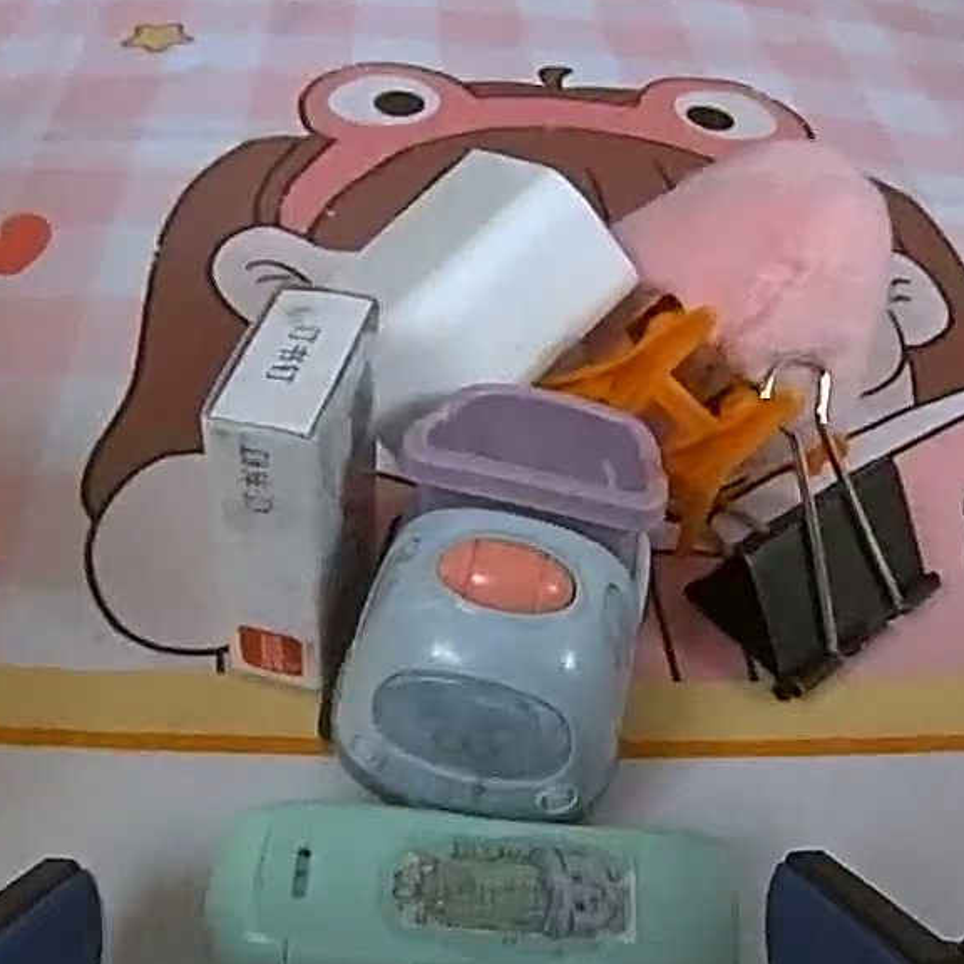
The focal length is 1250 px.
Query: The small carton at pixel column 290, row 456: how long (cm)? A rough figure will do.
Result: Looks like 6 centimetres.
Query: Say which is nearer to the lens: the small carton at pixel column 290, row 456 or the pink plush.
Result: The closer one is the small carton.
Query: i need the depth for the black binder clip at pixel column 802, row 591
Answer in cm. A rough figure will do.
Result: 20 centimetres.
